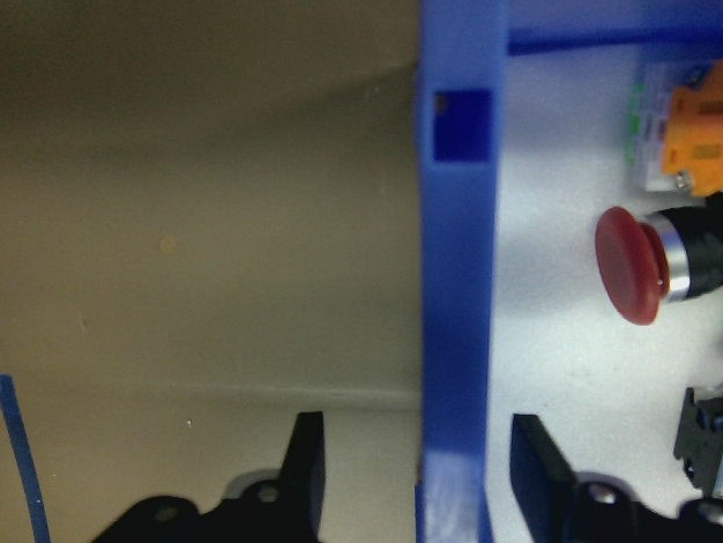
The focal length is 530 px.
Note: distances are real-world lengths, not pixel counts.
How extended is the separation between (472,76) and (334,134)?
13.9cm

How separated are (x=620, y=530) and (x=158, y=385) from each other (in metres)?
0.209

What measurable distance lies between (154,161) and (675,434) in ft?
0.781

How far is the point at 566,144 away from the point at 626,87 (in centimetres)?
2.6

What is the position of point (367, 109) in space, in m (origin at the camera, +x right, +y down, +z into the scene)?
(0.002, -0.061, 0.202)

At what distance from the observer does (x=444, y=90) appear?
73 mm

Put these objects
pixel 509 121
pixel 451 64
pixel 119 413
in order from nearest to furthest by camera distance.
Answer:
pixel 451 64, pixel 509 121, pixel 119 413

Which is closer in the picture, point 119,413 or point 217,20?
point 217,20

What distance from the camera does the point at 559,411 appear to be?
21.8 cm

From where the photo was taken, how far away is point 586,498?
0.107 metres

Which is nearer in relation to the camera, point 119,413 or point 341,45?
point 341,45

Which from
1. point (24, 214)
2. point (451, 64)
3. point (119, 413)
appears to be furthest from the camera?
point (119, 413)

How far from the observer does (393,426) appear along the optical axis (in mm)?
248

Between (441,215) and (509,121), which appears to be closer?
(441,215)

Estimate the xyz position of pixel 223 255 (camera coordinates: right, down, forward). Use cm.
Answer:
(-5.8, -0.7, 22.6)

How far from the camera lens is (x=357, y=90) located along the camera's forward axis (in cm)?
20.0

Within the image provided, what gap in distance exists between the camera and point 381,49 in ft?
0.640

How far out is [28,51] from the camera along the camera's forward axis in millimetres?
205

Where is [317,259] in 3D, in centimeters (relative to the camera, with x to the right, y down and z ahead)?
(-1.9, -0.5, 22.4)

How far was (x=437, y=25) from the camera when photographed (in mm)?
70

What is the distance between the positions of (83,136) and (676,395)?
257 millimetres

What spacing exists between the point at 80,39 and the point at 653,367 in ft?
0.830

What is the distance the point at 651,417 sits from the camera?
0.214 metres
